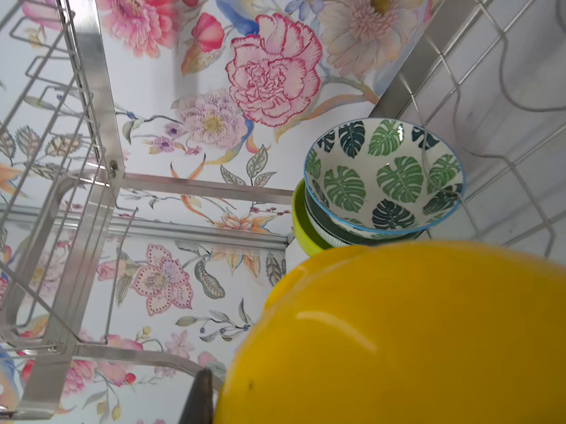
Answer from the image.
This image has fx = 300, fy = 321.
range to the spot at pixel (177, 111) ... 44.8 cm
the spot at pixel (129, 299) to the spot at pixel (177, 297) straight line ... 11.4 cm
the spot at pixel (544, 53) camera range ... 23.0 cm
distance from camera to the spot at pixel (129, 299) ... 64.6 cm
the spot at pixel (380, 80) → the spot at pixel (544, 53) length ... 21.8 cm
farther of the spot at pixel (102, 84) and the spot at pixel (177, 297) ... The spot at pixel (177, 297)
